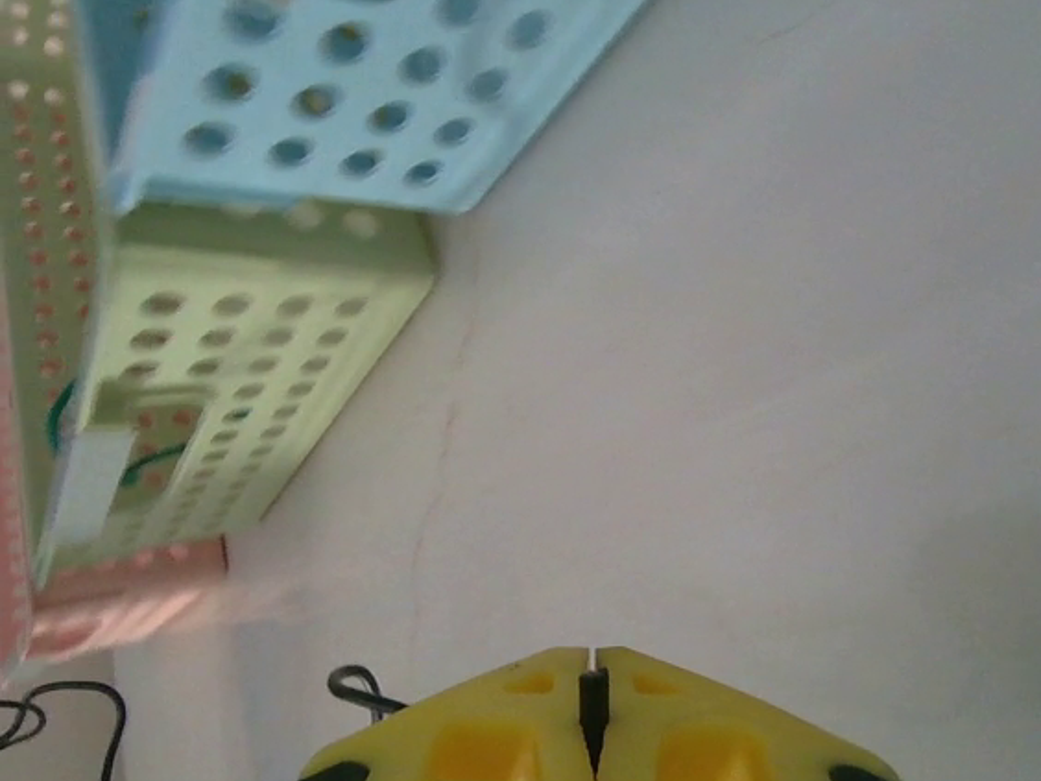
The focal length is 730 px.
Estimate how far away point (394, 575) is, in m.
0.235
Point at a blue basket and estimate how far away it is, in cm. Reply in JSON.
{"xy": [388, 93], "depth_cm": 13.3}
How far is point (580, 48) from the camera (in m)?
0.143
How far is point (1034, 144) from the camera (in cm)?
9.6
